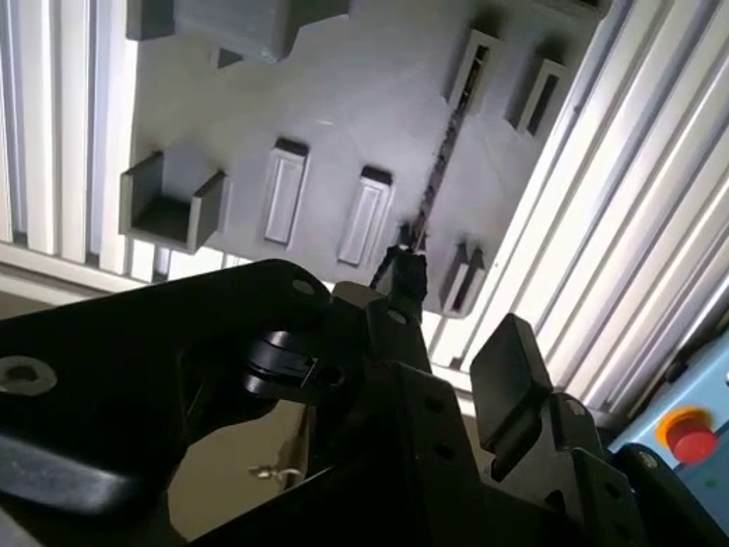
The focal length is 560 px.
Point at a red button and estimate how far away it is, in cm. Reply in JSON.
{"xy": [691, 439], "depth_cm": 34.8}
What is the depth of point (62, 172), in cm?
30.6
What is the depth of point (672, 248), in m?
0.340
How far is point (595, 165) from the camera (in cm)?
31.2
